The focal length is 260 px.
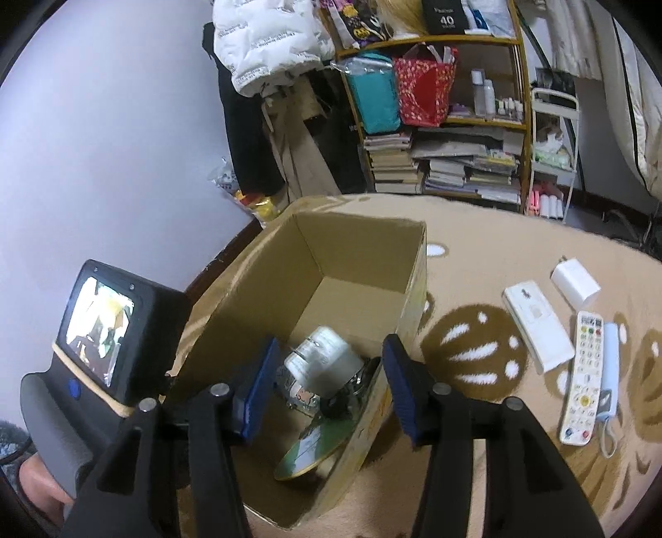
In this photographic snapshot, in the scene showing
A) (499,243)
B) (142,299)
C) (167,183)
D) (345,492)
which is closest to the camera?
(142,299)

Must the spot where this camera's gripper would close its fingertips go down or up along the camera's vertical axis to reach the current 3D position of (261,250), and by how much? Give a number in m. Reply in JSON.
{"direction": "up", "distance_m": 0.059}

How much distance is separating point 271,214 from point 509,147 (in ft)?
3.504

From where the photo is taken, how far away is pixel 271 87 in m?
0.710

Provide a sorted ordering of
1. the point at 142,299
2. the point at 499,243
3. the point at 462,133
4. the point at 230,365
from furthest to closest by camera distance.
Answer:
the point at 462,133, the point at 499,243, the point at 230,365, the point at 142,299

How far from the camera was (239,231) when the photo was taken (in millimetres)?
1266

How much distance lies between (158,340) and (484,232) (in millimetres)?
390

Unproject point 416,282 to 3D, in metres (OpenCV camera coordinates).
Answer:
(0.060, 0.005, 0.175)

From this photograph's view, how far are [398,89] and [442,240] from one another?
676 mm

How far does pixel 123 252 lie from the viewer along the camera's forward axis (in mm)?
794

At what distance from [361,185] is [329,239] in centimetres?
94.3

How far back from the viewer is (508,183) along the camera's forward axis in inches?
31.24

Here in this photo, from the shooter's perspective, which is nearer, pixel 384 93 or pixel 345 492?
pixel 345 492

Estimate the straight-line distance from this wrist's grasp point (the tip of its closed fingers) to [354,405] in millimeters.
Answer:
89

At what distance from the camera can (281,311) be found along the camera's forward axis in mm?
274

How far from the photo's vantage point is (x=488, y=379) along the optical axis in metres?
0.195

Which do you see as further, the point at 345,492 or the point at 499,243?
the point at 499,243

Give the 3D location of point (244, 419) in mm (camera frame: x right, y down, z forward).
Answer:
(-27, 45, 67)

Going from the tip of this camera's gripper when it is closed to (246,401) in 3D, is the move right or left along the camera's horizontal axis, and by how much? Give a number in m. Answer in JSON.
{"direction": "left", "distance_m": 0.028}

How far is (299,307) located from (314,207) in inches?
11.50

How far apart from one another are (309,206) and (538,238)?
45.0cm

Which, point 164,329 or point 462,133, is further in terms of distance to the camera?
point 462,133

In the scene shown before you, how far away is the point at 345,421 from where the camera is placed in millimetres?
184

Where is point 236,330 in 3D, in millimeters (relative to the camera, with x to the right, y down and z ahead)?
(-87, 52, 221)

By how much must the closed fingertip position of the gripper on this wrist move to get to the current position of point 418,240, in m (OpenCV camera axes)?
(0.075, -0.066, 0.082)

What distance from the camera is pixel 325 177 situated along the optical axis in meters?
1.037

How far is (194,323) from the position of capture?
38.7 cm
